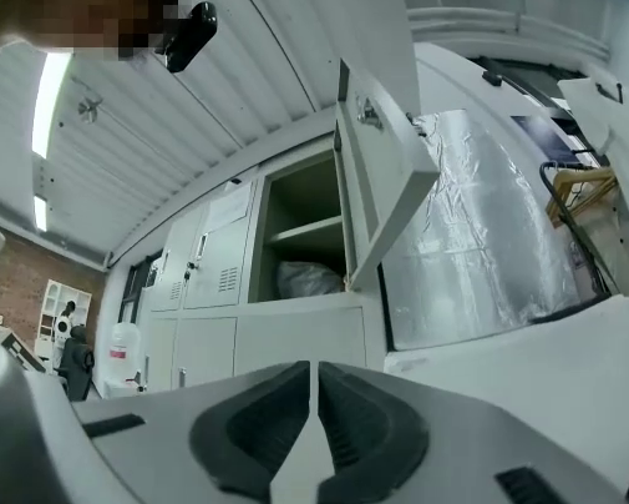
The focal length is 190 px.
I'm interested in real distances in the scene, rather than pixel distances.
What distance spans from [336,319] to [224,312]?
0.296 meters

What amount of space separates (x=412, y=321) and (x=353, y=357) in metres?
0.142

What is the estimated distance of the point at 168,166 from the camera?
167.1 centimetres

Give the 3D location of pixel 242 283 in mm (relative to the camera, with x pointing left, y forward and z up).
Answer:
(181, 450, -78)

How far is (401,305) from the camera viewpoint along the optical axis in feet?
1.139

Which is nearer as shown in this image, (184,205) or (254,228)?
(254,228)

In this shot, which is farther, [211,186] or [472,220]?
[211,186]

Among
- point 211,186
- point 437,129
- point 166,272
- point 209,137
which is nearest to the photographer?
point 437,129

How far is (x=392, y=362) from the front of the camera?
21.7 centimetres

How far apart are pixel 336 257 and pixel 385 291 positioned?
0.276m

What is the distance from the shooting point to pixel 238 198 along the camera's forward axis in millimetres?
622

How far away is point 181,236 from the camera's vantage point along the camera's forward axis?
2.395ft

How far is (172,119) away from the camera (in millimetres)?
1234

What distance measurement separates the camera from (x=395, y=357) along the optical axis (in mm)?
228

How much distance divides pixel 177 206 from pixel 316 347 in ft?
8.072

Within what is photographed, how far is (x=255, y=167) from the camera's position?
158.5 centimetres

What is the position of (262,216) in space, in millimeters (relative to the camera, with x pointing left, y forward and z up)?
(154, 546, 106)

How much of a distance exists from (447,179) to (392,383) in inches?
20.54

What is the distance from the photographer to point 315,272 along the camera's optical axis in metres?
0.528

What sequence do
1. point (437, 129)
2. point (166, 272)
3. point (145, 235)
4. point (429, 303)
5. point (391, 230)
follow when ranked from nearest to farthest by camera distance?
1. point (391, 230)
2. point (429, 303)
3. point (437, 129)
4. point (166, 272)
5. point (145, 235)

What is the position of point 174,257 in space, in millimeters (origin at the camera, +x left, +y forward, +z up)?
(583, 683, -14)

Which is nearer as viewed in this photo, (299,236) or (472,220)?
(472,220)

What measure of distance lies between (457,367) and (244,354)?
38.9cm
